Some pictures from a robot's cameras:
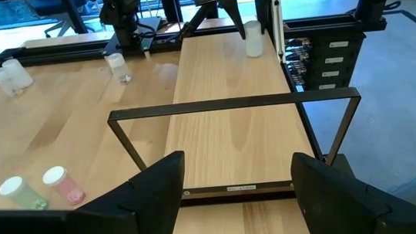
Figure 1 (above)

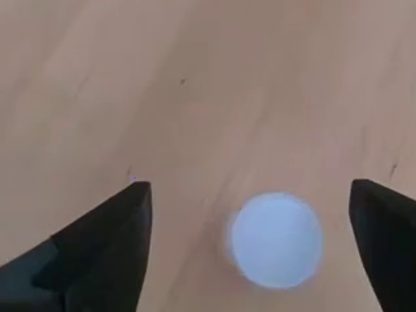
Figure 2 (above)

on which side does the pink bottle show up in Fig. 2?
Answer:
Right
